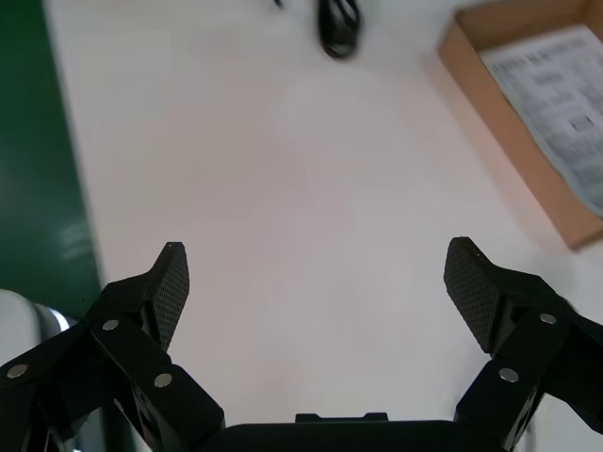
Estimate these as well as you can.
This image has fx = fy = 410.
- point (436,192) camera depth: 37 cm
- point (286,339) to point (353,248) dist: 9 cm
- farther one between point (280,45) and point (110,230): Point (280,45)
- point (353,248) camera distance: 34 cm
